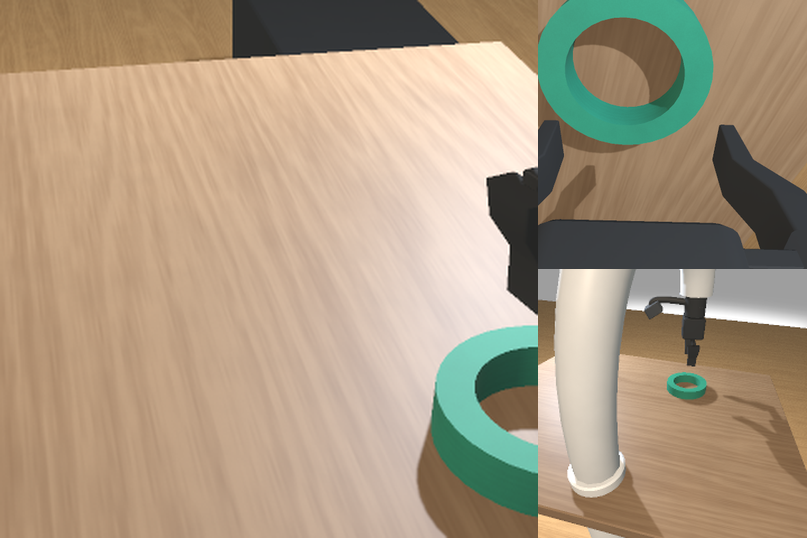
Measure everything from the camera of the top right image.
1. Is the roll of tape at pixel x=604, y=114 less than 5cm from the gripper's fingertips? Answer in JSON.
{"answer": false}
